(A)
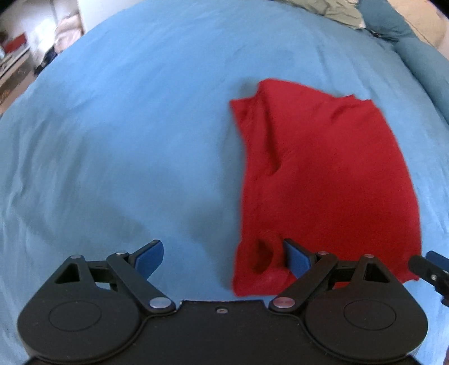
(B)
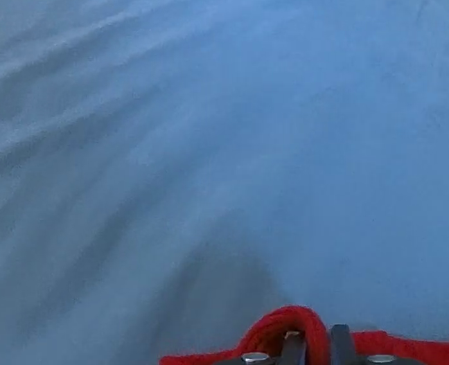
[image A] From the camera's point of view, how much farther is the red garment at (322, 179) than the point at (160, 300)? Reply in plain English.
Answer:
Depth difference is 11.8 cm.
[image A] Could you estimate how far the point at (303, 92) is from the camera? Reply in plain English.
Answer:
The point at (303, 92) sits about 24.3 cm away.
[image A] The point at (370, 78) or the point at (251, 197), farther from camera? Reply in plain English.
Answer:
I'd go with the point at (370, 78).
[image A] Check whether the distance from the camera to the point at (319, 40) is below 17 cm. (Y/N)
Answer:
N
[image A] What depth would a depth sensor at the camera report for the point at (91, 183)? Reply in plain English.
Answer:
Depth: 17.4 cm.
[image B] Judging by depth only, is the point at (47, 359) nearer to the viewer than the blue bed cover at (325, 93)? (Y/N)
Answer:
Y
